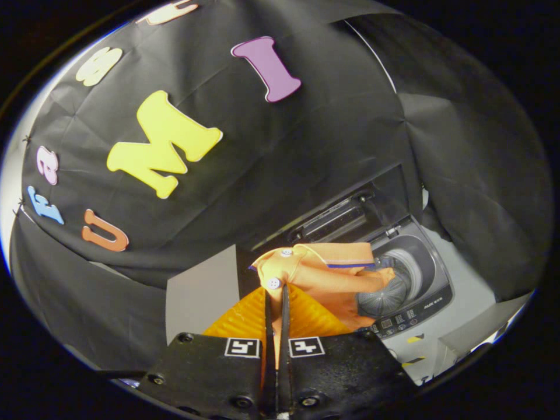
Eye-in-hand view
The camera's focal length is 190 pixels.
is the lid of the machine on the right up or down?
up

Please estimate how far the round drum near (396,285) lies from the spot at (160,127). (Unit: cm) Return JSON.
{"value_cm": 113.5}

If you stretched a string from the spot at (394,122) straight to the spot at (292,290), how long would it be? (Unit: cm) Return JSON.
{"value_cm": 74.8}

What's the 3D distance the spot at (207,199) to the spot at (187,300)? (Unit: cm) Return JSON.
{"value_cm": 44.3}

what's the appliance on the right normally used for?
it's used for washing clothes.

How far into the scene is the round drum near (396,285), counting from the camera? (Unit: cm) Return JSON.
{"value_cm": 65.4}

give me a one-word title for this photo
laundry

